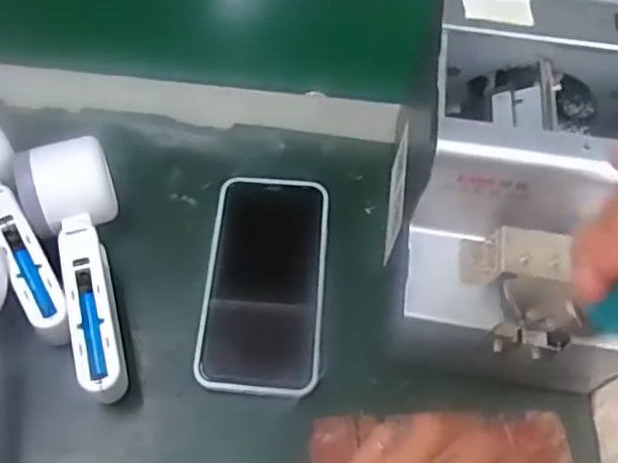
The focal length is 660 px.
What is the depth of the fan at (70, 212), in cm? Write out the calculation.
Edge pixels: (41, 145), (121, 399)
Real span across the line of sight ≈ 16.3 cm
Span in the image = √((121 - 41)² + (399 - 145)²) = 266 px
Distance from the camera = focal length × real span / span in the image = 660 × 16.3 / 266 = 40.4 cm
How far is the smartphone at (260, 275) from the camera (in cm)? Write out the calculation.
Edge pixels: (268, 178), (253, 394)
Real span across the line of sight ≈ 14.0 cm
Span in the image = √((268 - 253)² + (394 - 178)²) = 217 px
Distance from the camera = focal length × real span / span in the image = 660 × 14.0 / 217 = 42.6 cm
